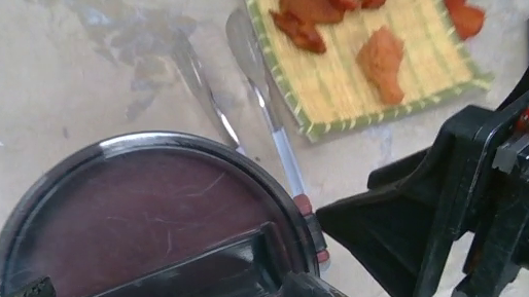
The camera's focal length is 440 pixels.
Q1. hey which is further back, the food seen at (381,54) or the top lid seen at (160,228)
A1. The food.

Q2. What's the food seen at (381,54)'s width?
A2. 0.036m.

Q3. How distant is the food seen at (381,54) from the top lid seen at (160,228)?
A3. 0.315m.

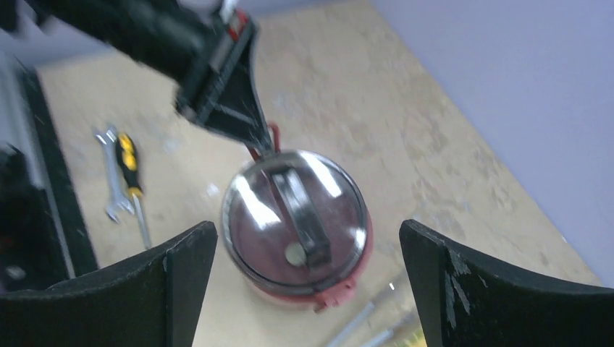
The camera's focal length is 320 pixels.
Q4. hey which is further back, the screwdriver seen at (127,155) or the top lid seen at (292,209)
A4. The screwdriver.

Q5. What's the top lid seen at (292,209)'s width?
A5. 0.143m.

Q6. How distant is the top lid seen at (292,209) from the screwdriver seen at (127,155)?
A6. 0.321m.

